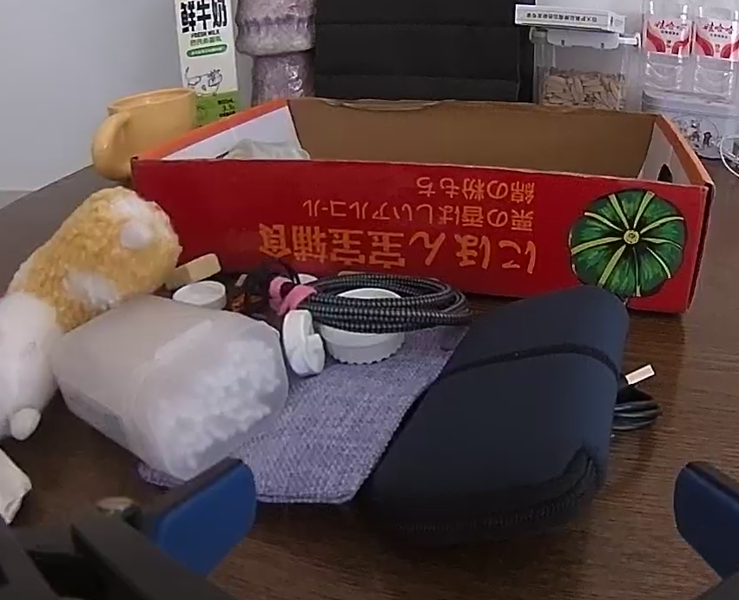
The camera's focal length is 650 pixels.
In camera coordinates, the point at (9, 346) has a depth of 24.7 cm.
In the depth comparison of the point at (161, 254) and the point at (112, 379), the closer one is the point at (112, 379).
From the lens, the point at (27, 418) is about 24.2 cm away.
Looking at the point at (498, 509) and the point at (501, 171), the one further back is the point at (501, 171).
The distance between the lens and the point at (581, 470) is 16.0 cm.
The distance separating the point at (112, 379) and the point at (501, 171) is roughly 19.7 cm.
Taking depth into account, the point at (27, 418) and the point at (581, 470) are 21.7 cm apart.
